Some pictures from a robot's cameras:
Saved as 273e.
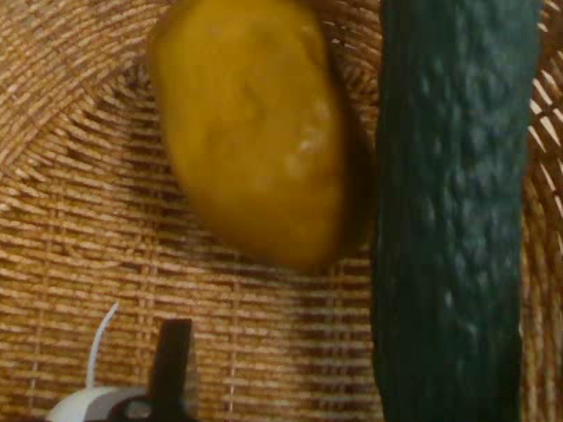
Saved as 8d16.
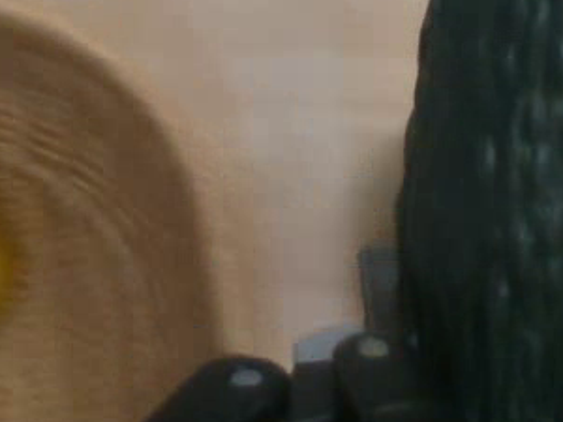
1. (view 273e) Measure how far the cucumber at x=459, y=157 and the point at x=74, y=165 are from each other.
~13.4 cm
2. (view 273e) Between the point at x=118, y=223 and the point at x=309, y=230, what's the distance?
~7.2 cm
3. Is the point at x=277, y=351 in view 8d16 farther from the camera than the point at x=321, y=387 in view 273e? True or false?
true
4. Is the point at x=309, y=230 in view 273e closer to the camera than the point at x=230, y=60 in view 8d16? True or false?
true
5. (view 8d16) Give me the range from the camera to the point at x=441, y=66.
~15.1 cm
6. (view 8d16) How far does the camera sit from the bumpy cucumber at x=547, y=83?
~14.4 cm
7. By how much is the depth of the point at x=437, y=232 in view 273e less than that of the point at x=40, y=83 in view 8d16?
20.3 cm
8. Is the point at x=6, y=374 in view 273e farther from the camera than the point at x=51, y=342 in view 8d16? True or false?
false
